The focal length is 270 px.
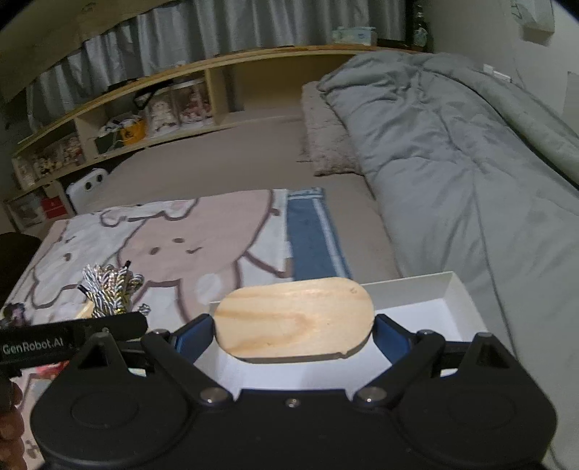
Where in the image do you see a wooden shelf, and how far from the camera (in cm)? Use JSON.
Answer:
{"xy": [218, 95], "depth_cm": 93.9}

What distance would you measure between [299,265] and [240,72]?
1.089 metres

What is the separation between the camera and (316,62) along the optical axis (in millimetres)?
1007

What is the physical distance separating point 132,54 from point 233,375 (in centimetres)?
155.9

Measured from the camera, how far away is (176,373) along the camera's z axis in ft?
0.203

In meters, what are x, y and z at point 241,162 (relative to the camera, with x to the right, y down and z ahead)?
(-0.159, -0.261, 0.753)

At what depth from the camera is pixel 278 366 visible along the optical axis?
0.290 meters

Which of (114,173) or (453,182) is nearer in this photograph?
(453,182)

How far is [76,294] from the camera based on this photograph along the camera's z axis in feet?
1.282

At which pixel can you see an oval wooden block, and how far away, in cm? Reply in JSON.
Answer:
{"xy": [295, 321], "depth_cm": 11.9}

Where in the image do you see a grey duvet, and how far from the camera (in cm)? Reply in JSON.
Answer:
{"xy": [452, 162], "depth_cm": 41.4}

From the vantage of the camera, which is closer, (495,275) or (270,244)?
(495,275)

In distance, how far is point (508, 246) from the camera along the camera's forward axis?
0.252 m

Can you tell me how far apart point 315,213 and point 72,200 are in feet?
3.548

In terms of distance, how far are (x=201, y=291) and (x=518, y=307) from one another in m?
0.423

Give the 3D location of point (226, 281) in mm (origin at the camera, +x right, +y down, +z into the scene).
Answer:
(-105, 45, 400)

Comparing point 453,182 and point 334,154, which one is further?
point 334,154

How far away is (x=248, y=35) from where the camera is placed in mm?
947

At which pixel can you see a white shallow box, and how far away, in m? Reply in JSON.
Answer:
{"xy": [449, 307], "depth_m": 0.306}

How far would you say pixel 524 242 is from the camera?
235 millimetres

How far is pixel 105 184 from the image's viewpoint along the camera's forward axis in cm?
76.5
